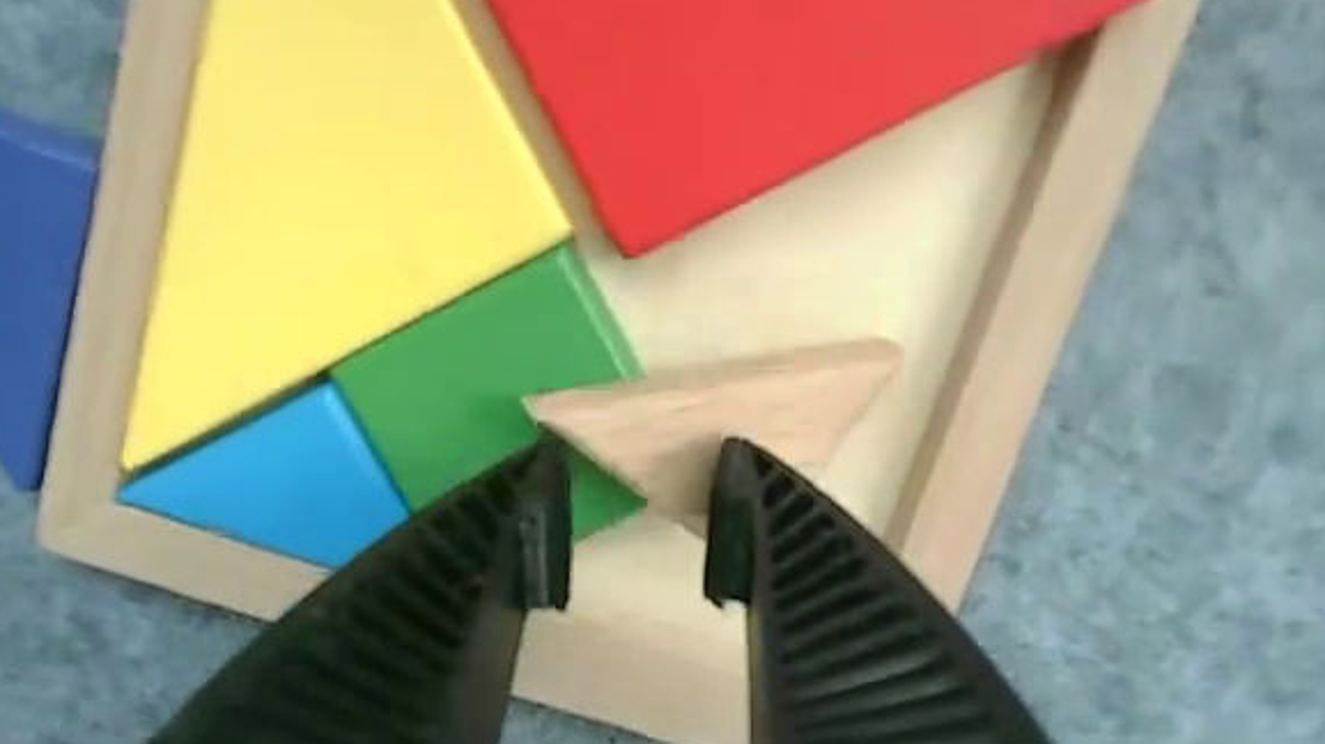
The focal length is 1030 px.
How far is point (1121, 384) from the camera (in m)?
0.136
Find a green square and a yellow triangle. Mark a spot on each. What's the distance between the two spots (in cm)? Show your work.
Green square: at (435, 391), depth ≈ 13.0 cm
Yellow triangle: at (359, 173), depth ≈ 12.4 cm
Offset across the image ≈ 2.8 cm
Depth offset = 13.0 - 12.4 = 0.6 cm
Distance = √(offset across the image² + depth offset²) = √(2.8² + 0.6²) = 2.9 cm
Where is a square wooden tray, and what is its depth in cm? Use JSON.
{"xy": [949, 237], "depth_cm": 13.0}
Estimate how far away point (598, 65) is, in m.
0.120
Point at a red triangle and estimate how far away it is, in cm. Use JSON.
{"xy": [726, 8], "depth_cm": 11.8}
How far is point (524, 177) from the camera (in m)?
0.123
